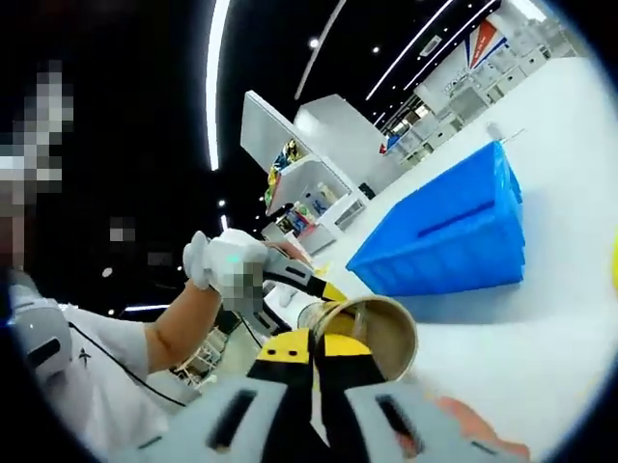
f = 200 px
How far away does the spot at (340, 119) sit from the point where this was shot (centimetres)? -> Its depth is about 302.4 cm.
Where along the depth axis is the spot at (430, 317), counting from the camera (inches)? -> It's roughly 6.8 in from the lens.
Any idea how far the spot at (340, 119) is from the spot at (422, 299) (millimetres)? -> It comes to 3444 mm.
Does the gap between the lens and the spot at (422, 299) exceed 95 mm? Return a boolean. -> True
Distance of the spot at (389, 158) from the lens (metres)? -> It's 2.660 m away.
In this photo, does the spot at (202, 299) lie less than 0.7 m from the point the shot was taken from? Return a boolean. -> True
